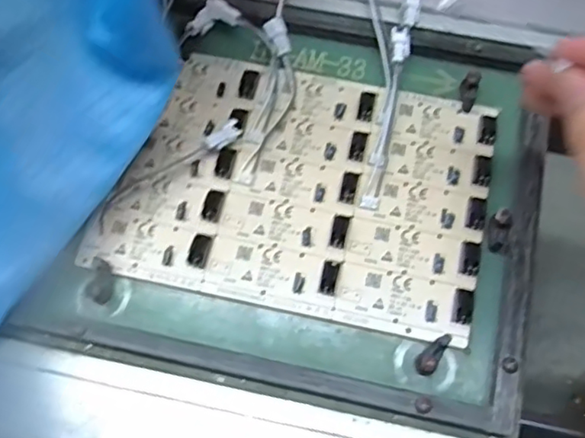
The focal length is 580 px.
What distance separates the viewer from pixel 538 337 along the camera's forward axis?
36.8 centimetres

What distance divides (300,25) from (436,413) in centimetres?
21.6

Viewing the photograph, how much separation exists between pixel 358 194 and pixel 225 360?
0.10 metres

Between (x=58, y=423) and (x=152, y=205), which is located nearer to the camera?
(x=58, y=423)

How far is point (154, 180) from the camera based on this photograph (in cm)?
30.5

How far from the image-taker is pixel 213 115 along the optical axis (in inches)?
12.44

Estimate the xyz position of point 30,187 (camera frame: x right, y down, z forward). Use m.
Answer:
(-0.112, -0.013, 0.254)

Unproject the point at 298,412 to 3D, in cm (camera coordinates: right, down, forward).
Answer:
(0.3, 8.7, 26.1)

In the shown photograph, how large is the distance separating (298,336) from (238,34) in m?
0.17

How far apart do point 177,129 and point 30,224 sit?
92mm

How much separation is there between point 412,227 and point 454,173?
0.123ft

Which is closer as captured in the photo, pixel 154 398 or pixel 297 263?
pixel 154 398

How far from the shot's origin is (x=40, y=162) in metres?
0.25

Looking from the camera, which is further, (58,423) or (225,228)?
(225,228)

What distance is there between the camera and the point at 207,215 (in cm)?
29.4

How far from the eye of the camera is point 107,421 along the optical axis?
25.7cm

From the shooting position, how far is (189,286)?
11.29 inches

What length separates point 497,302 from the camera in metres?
0.28

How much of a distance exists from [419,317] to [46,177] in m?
0.18

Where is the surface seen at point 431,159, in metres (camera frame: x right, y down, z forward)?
(0.073, -0.031, 0.303)

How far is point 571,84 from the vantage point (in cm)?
20.6
